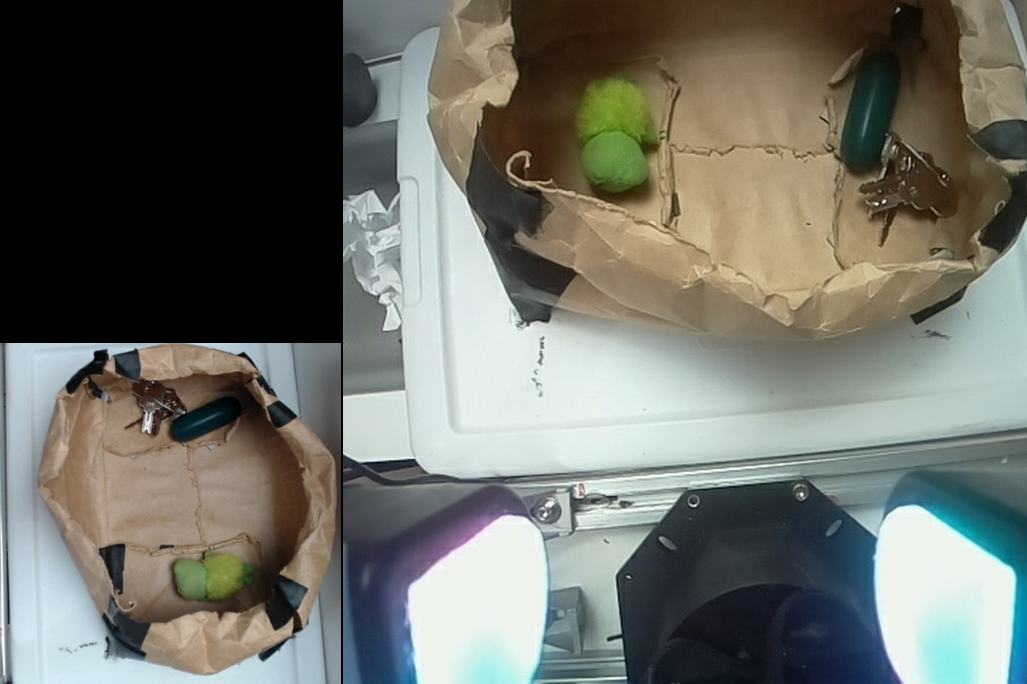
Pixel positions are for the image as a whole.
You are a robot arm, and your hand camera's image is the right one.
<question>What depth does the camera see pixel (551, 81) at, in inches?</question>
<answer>11.6 inches</answer>
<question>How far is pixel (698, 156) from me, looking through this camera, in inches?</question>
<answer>11.4 inches</answer>
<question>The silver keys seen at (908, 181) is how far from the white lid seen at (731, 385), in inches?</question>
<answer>6.3 inches</answer>
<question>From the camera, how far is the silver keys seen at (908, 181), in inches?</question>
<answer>10.6 inches</answer>
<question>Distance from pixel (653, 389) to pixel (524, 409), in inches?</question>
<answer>3.1 inches</answer>
